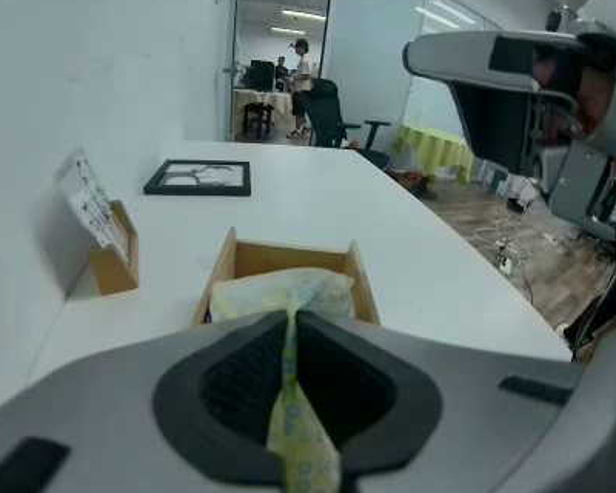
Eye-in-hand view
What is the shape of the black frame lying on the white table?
The black frame is rectangular.
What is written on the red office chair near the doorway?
The office chair near the doorway is black rather than red, and no writing can be made out on it.
Next: the white worktop at pixel column 441, row 256 or the open wooden box at pixel column 290, row 259, which is closer to the camera?
the open wooden box
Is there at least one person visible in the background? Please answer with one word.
Yes
Guess how far the small card holder at pixel column 116, row 271 is from the lens. Measure in cm.
around 19.8 cm
